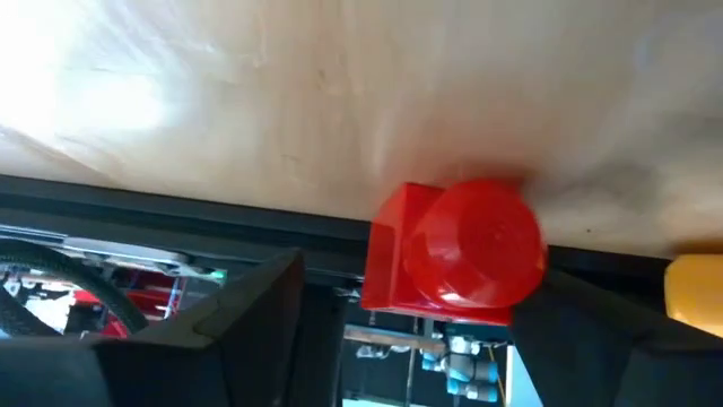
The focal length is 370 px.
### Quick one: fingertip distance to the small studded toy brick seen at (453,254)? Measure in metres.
roughly 0.041 metres

